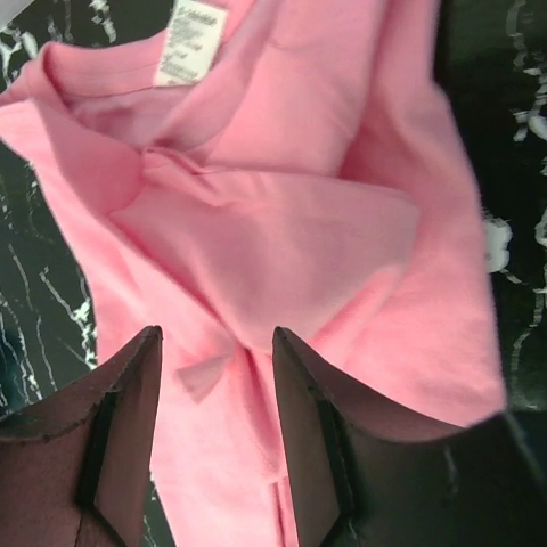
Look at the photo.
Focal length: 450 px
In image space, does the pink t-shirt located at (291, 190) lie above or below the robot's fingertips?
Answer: above
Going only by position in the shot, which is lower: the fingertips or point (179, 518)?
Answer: point (179, 518)
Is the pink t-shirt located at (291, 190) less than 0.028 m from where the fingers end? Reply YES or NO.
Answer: NO
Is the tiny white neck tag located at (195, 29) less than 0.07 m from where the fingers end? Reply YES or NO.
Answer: NO
